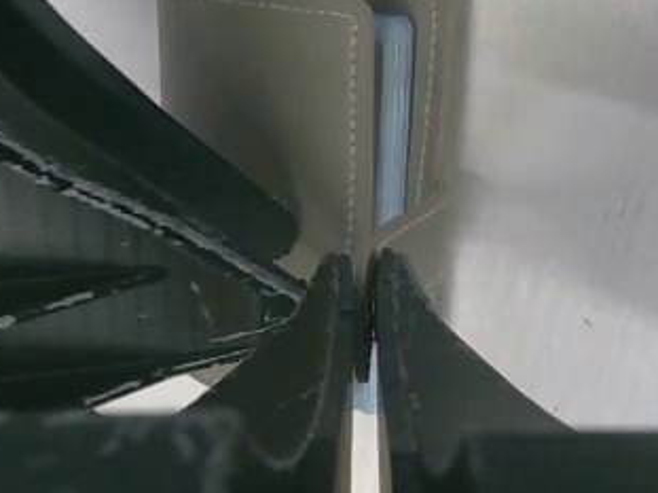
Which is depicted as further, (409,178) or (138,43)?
(138,43)

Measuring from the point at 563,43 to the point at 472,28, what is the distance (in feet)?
0.07

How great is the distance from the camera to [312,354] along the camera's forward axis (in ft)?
0.32

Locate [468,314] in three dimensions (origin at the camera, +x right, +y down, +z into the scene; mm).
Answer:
(34, 16, 198)

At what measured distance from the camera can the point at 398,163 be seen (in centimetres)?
18.4

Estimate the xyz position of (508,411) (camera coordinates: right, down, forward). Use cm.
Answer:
(1.7, 1.6, 8.0)

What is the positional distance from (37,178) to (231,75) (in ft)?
0.23

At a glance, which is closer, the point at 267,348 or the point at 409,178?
the point at 267,348

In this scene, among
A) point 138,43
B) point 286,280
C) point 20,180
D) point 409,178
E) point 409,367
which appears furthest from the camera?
point 138,43

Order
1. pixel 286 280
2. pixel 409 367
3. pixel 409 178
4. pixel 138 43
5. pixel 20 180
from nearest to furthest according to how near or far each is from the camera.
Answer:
pixel 409 367 → pixel 20 180 → pixel 286 280 → pixel 409 178 → pixel 138 43

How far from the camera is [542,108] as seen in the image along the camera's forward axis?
174 mm

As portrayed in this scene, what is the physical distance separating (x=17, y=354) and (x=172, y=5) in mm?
94

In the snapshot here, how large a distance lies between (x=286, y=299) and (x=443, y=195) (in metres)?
0.05

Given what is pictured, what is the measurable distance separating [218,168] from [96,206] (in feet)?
0.11

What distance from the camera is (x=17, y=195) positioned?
0.461ft

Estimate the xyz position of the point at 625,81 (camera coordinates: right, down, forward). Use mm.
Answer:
(61, -34, 162)

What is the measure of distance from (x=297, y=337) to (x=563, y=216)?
95 mm

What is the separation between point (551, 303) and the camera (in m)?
0.18

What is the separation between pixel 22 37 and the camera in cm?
15.1

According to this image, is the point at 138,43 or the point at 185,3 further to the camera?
the point at 138,43

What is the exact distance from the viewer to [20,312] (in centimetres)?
14.9

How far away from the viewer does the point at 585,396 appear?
18.7 cm

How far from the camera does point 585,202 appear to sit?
174 mm
